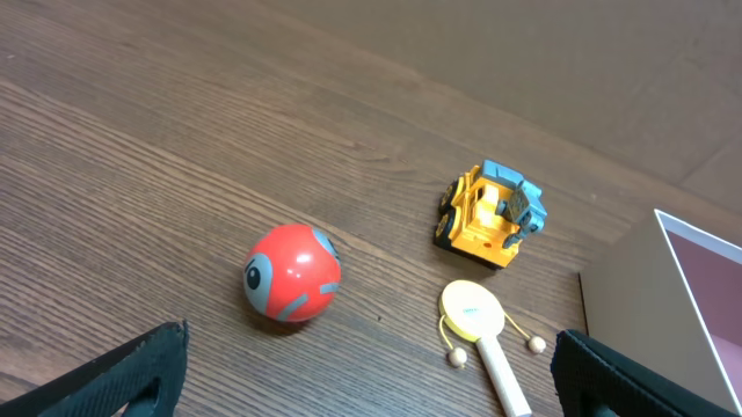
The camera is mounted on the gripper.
- Which lies nearer to the arm's fingertips, the yellow toy truck or the red ball?
- the red ball
